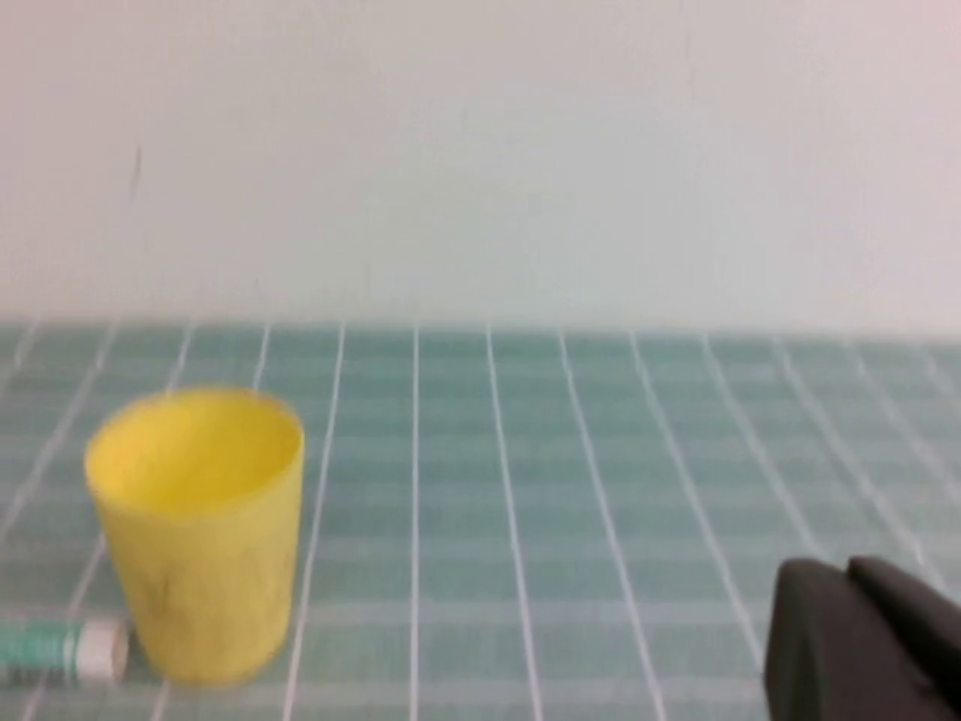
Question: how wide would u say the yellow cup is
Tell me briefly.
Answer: Close to 2.8 in.

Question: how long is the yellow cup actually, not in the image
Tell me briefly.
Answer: close to 4.7 in

